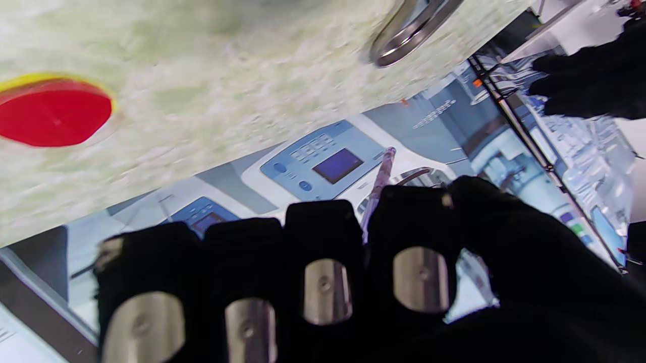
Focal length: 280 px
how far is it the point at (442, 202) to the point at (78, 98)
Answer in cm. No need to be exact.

26 cm

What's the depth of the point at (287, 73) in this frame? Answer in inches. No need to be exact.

14 in

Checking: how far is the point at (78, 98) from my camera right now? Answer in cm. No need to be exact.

21 cm

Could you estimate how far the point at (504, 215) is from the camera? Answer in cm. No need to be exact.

7 cm

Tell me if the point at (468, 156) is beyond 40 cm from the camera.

yes

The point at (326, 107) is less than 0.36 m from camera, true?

no

